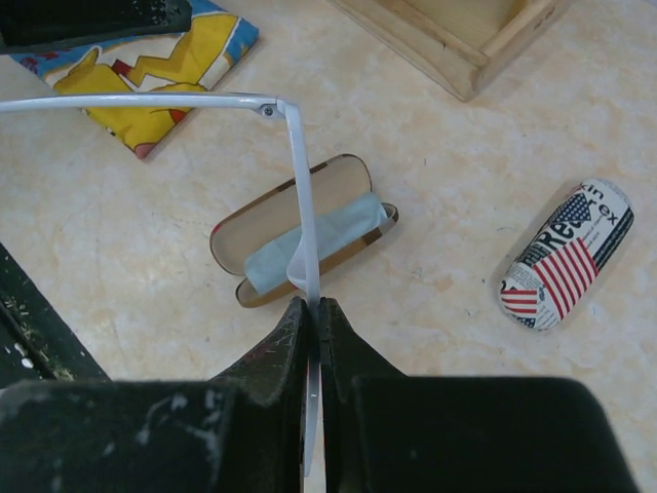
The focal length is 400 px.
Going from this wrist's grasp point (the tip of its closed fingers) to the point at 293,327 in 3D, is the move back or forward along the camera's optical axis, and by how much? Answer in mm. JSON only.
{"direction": "back", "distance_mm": 40}

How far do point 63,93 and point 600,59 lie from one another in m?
0.585

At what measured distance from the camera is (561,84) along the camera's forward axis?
0.436 m

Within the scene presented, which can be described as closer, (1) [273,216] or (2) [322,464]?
(2) [322,464]

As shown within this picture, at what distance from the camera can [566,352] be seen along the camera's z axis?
1.173ft

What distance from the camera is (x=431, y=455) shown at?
30 mm

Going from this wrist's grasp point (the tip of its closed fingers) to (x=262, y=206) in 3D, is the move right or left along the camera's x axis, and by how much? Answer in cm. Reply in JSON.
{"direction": "left", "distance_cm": 5.4}

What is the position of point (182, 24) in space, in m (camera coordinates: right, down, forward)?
(-0.069, -0.106, 0.187)

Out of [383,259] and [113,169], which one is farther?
[113,169]

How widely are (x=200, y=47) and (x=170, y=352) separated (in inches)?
12.56

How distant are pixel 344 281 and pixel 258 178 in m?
0.138

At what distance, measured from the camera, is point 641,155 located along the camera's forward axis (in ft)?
1.347

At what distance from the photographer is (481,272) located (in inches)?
14.93

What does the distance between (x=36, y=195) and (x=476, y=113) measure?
0.468 metres

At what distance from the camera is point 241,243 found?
36.8 centimetres

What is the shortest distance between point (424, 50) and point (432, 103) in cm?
5.3

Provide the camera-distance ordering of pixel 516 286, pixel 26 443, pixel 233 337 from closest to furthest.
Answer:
1. pixel 26 443
2. pixel 516 286
3. pixel 233 337

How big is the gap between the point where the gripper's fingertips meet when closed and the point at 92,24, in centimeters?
14.7

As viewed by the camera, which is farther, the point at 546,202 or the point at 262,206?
the point at 546,202

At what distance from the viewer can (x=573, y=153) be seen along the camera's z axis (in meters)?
0.412

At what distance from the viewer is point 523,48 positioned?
1.446 feet

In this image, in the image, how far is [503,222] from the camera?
1.289 ft

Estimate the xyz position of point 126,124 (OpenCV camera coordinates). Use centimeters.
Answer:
(-20.3, -12.6, 40.1)

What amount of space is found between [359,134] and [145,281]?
0.261 m

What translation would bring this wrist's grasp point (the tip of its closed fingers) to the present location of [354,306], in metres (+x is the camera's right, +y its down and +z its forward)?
(0.028, 0.032, 0.224)

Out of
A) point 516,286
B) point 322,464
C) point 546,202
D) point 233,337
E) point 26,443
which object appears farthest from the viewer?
point 546,202

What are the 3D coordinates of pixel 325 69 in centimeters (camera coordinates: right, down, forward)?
(-0.3, -20.1, 44.6)
